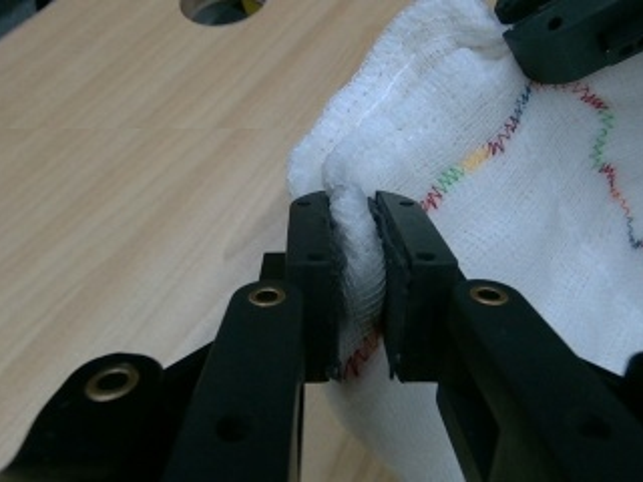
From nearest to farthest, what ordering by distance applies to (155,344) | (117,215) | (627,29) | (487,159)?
(627,29) → (487,159) → (155,344) → (117,215)

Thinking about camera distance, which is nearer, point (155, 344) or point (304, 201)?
point (304, 201)

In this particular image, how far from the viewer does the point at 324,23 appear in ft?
0.758

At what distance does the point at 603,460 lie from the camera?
4.5 cm

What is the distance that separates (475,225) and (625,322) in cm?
6.2

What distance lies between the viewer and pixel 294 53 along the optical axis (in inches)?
8.71

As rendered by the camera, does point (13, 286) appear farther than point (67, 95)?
No

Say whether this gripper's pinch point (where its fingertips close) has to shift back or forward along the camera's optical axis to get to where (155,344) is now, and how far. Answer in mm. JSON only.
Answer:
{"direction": "forward", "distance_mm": 44}

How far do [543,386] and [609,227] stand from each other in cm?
10.7

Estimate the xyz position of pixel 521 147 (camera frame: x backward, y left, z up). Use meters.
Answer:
(-0.122, -0.056, 0.026)

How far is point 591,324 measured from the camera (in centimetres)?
12.3

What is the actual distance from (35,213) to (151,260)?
0.059 metres

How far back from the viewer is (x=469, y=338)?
65 mm

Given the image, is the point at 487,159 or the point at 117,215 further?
the point at 117,215

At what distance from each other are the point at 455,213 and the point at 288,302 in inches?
2.32

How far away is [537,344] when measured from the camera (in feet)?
0.198

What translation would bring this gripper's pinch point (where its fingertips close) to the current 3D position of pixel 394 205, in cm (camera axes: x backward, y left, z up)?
(1.6, -0.6, 1.0)

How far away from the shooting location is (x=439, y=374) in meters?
0.082

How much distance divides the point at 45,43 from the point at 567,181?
0.857ft

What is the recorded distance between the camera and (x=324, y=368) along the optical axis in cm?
8.2

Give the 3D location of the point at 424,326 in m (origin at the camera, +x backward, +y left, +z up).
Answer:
(-0.078, -0.019, -0.015)

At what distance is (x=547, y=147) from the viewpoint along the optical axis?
126mm

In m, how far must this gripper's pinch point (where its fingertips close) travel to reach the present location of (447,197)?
0.026

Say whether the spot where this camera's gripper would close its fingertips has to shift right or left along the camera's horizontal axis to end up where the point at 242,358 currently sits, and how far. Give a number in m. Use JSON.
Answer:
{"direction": "left", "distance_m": 0.021}

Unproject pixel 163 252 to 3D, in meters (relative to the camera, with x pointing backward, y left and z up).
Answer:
(-0.172, 0.062, -0.004)

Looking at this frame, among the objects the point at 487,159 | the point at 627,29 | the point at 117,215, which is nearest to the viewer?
the point at 627,29
